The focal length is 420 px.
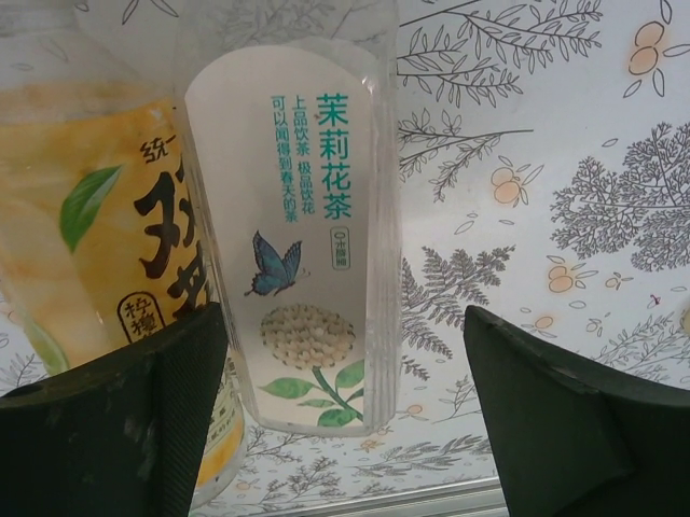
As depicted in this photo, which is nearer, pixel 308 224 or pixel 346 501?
pixel 308 224

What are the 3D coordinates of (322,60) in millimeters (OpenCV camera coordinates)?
(-4, -41, 87)

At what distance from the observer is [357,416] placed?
0.141 meters

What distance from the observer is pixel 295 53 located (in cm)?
8.7

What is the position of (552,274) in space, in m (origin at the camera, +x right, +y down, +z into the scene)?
(0.098, 0.007, 0.195)

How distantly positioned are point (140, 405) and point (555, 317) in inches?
7.56

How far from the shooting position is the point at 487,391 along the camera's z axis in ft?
0.420

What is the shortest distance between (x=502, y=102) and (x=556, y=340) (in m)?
0.132

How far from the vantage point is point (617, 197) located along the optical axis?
174 millimetres

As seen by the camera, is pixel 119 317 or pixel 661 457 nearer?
pixel 661 457

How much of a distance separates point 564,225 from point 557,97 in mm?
56

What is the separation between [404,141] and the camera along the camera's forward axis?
6.22 inches

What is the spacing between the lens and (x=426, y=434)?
0.261m

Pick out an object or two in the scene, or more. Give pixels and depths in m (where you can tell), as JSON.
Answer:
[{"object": "clear bottle", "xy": [313, 269]}, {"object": "yellow-orange bottle", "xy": [86, 248], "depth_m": 0.111}]

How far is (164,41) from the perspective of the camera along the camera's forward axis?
137mm

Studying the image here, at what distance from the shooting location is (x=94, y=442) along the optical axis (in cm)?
7.6

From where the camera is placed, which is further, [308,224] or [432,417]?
[432,417]

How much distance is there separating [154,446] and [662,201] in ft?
0.676
